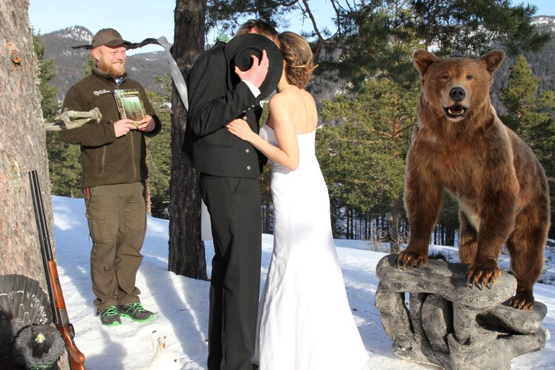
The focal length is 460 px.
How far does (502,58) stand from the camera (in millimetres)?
2598

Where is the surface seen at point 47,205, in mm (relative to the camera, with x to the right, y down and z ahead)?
(-1336, 120, 2611)

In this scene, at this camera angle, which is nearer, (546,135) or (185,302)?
(185,302)

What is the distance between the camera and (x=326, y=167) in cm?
2214

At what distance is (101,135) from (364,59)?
146 inches

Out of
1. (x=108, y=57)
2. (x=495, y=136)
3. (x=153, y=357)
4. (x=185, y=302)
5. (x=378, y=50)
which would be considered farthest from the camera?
(x=378, y=50)

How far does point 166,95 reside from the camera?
26.4 meters

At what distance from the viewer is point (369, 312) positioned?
4323 millimetres

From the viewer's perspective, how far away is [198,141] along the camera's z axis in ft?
8.47

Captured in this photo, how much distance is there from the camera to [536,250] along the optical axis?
295 cm

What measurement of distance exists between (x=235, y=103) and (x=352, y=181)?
56.0ft

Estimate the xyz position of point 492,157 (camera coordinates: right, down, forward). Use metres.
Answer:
(1.19, -0.15, 2.60)

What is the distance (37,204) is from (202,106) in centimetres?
102

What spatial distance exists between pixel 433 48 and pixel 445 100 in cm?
301

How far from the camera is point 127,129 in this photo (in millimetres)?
3337

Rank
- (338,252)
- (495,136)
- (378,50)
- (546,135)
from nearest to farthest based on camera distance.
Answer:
(495,136), (378,50), (338,252), (546,135)

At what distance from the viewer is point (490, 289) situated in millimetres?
2551

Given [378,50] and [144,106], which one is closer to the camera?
[144,106]

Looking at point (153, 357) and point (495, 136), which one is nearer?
point (153, 357)

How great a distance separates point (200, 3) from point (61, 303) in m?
3.39

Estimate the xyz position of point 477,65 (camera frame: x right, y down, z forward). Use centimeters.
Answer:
(111, -66, 259)

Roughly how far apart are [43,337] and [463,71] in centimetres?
248

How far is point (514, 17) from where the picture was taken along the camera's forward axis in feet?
14.7
